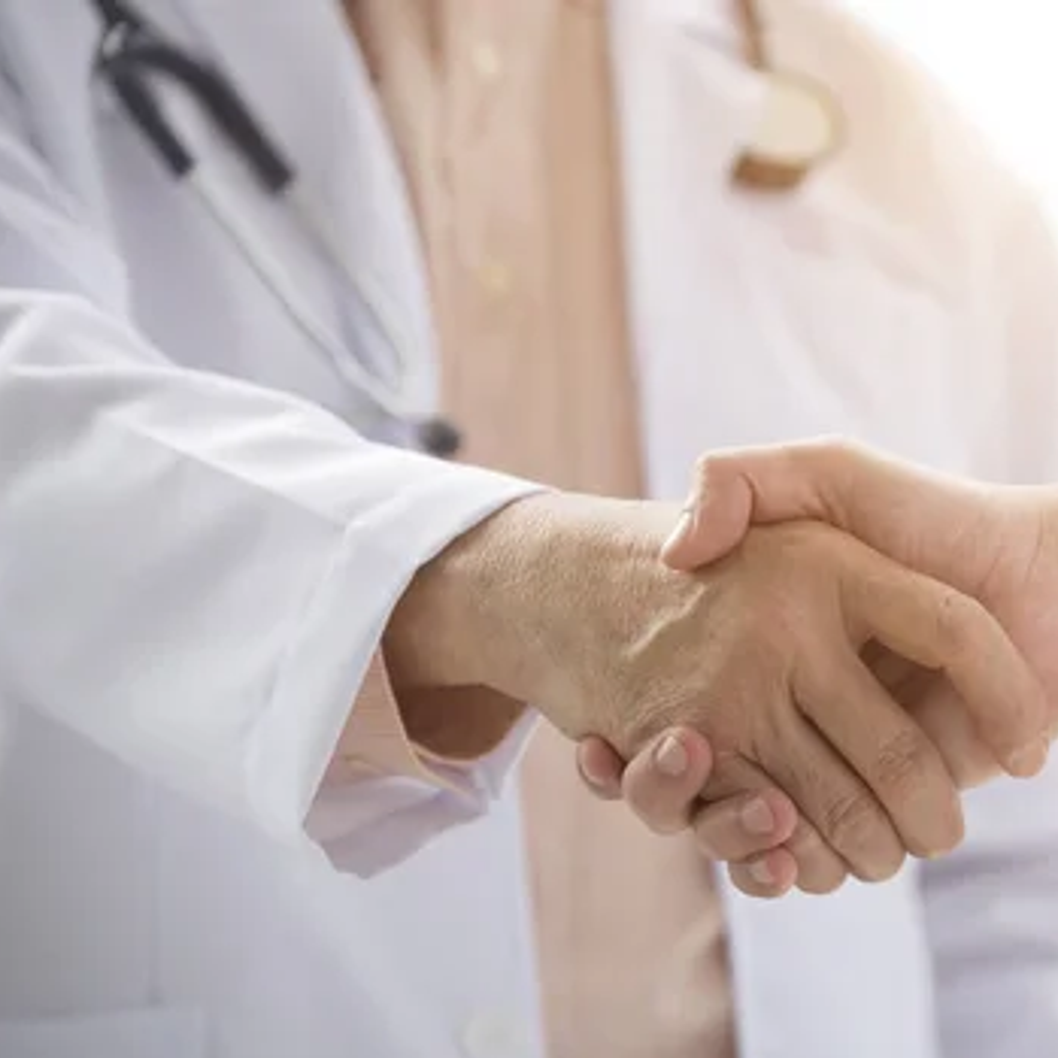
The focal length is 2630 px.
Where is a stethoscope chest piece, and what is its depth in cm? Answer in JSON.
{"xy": [789, 134], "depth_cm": 91.3}
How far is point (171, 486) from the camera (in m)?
0.668
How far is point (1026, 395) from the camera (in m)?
0.958
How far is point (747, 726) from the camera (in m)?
0.685
